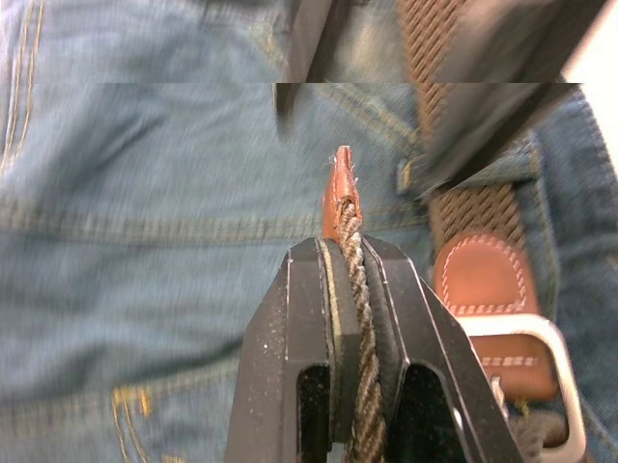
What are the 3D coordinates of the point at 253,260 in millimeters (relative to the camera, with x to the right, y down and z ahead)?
(-24, 14, 174)

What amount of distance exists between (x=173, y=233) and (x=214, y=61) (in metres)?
0.105

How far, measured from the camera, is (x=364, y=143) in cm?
18.0

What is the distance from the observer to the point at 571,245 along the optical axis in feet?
0.476

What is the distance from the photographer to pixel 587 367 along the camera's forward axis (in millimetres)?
133

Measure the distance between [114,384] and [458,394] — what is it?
0.503 feet

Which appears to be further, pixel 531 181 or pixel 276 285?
pixel 531 181

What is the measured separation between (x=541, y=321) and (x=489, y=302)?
1.7 cm

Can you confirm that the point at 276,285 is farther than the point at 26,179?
No

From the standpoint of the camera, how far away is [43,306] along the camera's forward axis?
6.46 inches

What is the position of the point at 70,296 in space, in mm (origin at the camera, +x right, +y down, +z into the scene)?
(-106, 30, 169)

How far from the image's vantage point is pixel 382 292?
2.65 inches

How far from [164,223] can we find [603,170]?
192 millimetres

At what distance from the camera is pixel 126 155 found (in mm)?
193

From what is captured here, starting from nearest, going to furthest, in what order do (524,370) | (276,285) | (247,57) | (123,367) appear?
1. (276,285)
2. (524,370)
3. (123,367)
4. (247,57)

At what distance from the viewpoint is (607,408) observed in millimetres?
128

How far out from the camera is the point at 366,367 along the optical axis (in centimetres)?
6.2

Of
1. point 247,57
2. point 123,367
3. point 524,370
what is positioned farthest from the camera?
point 247,57

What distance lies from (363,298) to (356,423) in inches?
0.80

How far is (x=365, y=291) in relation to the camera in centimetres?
6.8

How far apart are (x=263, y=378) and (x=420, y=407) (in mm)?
24

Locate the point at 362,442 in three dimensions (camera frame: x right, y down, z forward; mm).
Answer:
(9, 33, 58)

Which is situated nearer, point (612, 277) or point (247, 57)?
point (612, 277)
